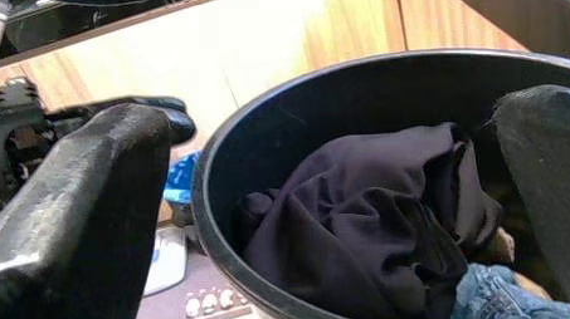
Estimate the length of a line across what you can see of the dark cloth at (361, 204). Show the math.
True span ≈ 14.1 cm
Endpoints: (296, 170), (466, 258)
Apparent span = √((466 - 296)² + (258 - 170)²) = 191 px
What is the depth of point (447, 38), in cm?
106.7
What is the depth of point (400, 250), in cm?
32.0
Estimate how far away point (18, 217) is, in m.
0.061
